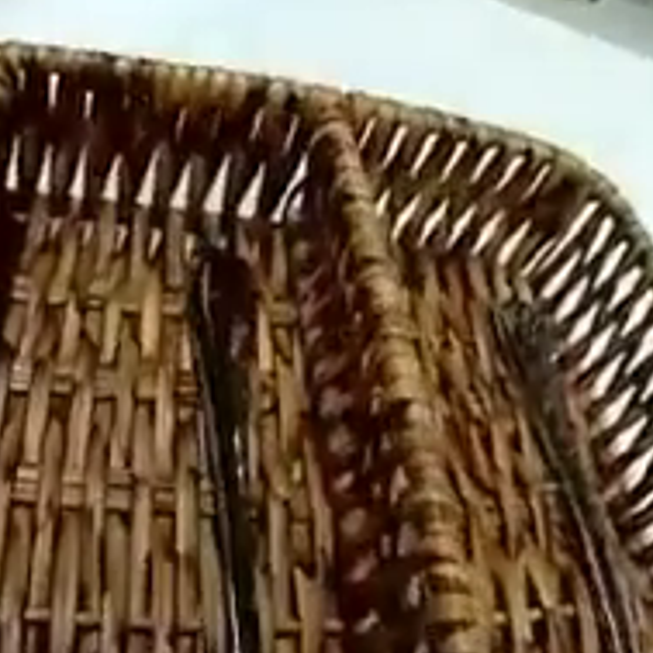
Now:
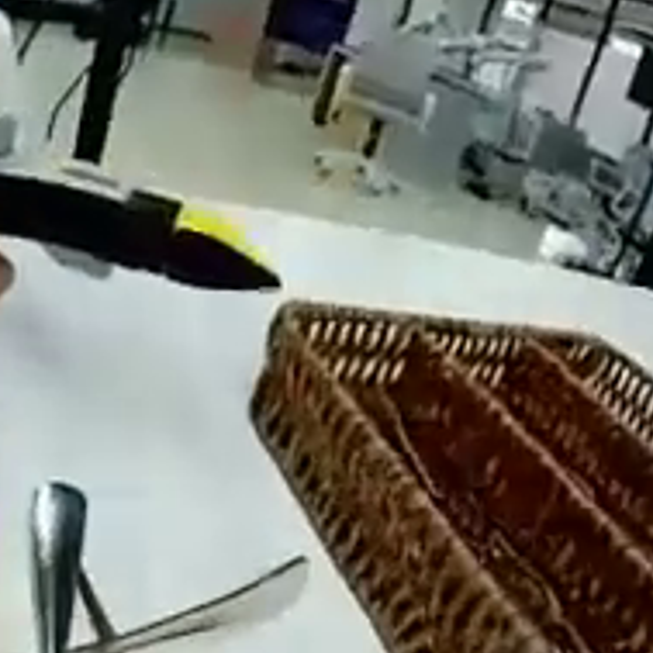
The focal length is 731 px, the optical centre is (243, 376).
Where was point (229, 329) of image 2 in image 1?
out of view
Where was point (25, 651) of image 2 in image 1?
out of view
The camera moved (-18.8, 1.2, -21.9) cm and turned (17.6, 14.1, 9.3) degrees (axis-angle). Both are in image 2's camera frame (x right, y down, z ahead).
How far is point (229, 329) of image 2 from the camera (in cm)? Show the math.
Same point in image 1: out of view, so can't triangulate
Depth by eye ≈ 41.8 cm
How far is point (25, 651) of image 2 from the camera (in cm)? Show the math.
Same point in image 1: out of view, so can't triangulate
Depth by eye ≈ 19.6 cm
